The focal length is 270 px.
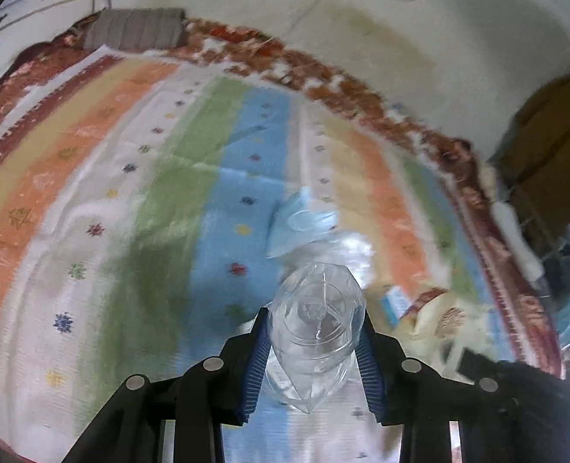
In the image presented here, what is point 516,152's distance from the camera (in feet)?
3.000

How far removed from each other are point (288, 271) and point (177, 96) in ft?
1.511

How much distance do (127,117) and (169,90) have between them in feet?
0.503

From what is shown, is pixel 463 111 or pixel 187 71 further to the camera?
pixel 463 111

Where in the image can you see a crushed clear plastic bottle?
(314, 312)

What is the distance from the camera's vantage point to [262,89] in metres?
0.669

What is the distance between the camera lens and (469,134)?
3.387 feet

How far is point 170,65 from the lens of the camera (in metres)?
0.591

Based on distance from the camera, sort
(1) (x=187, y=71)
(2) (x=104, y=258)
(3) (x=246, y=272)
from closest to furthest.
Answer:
(2) (x=104, y=258) < (3) (x=246, y=272) < (1) (x=187, y=71)

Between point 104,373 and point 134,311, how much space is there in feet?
0.244

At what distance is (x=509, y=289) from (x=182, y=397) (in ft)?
3.055

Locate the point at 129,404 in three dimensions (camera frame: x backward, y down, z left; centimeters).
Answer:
(-5.5, 4.8, 4.7)

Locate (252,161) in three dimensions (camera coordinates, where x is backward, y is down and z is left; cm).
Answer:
(-46.0, -12.5, 5.9)

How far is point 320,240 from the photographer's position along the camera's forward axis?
0.312 m

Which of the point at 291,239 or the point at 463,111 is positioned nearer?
the point at 291,239

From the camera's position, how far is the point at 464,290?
0.491 meters

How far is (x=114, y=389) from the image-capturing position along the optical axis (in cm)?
17.5

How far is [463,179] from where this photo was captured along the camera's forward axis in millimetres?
938
